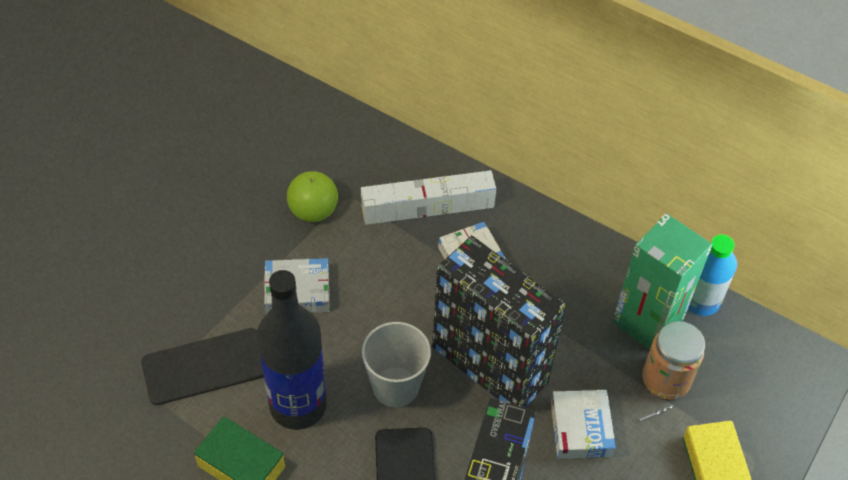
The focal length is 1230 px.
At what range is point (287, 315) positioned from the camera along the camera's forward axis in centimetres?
141.8

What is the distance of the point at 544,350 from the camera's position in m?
1.541

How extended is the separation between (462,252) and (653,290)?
0.262 m

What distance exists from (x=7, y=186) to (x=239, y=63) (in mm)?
409

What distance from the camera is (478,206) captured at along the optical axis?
1814 millimetres

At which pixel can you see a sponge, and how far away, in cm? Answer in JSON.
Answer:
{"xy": [238, 454], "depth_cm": 154.5}

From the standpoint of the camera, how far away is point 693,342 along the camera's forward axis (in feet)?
5.188

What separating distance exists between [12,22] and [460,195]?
2.677 ft

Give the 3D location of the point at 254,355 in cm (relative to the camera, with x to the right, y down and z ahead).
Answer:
(-22.9, 15.6, 166.3)

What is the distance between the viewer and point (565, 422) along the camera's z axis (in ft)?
5.237

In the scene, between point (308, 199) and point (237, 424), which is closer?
point (237, 424)

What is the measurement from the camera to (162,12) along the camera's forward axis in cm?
203.6

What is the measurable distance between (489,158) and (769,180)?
1.758 ft

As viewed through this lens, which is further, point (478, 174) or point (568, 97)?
point (568, 97)

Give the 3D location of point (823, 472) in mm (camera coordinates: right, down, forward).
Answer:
(832, 484, 2565)

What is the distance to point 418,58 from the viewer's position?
82.34 inches

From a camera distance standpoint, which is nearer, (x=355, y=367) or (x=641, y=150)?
(x=355, y=367)

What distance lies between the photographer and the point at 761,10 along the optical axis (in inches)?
131.20
